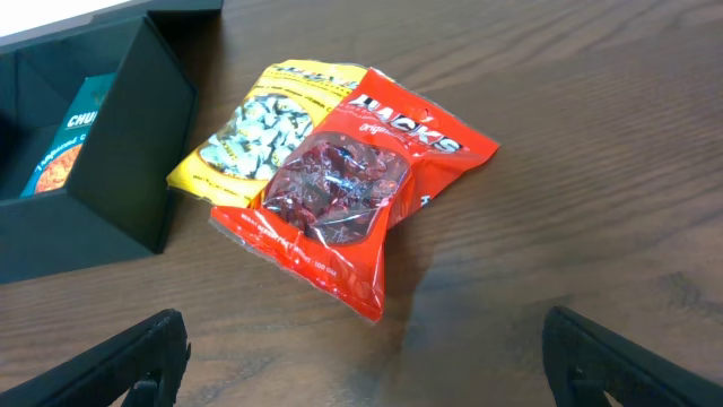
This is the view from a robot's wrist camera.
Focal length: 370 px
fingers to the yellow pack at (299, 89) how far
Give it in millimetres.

231 millimetres.

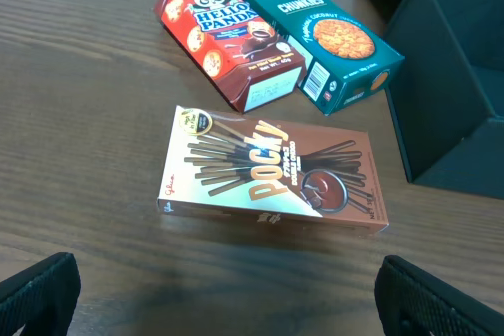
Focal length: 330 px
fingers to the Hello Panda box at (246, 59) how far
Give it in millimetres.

188 millimetres.

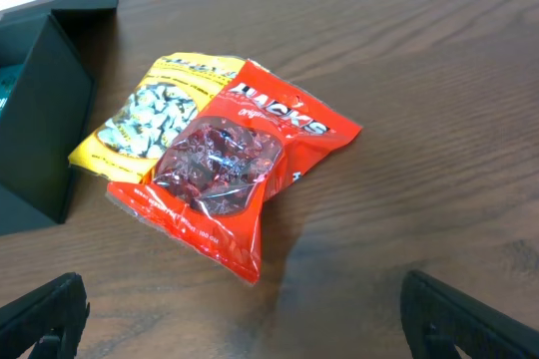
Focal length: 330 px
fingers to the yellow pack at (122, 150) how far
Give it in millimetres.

193 millimetres.

